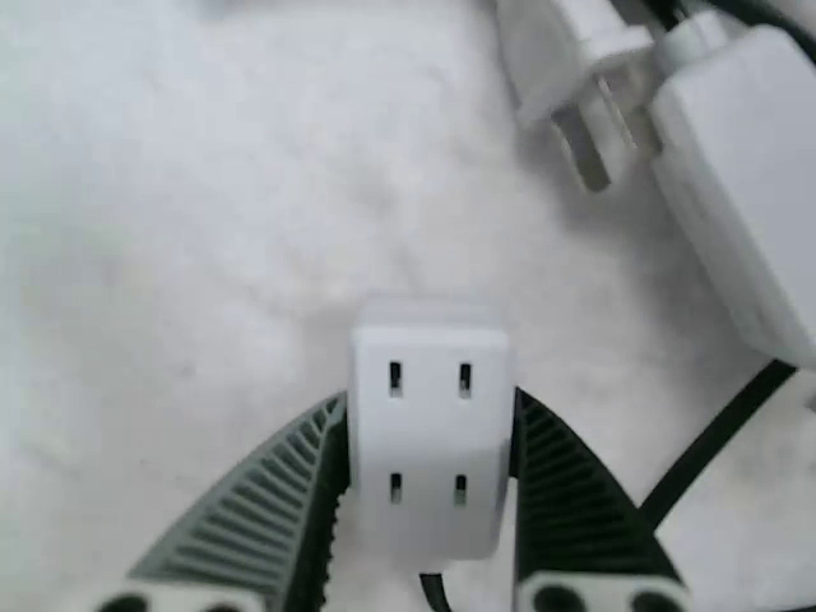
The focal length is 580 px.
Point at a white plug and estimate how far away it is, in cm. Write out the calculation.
Pixel: (431, 388)
Endpoints: (350, 431), (510, 438)
Apparent span = √((510 − 350)² + (438 − 431)²) = 160 px
Actual span ≈ 2.7 cm
Distance from the camera = focal length × actual span ÷ apparent span = 580 × 2.7 ÷ 160 = 9.8 cm
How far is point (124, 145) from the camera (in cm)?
10.7
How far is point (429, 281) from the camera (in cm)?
11.1
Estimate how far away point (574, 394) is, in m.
0.117
